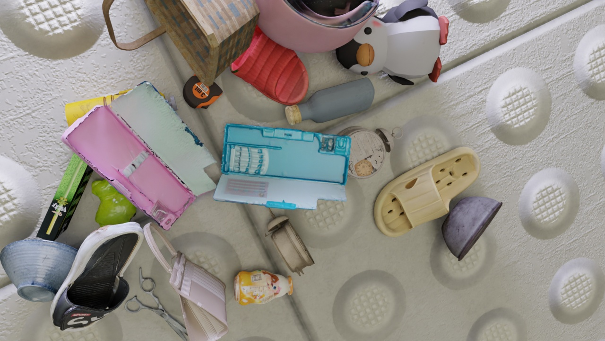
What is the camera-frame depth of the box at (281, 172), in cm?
76.7
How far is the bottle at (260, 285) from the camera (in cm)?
81.7
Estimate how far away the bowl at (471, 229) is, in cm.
88.5
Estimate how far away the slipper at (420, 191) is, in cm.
87.3
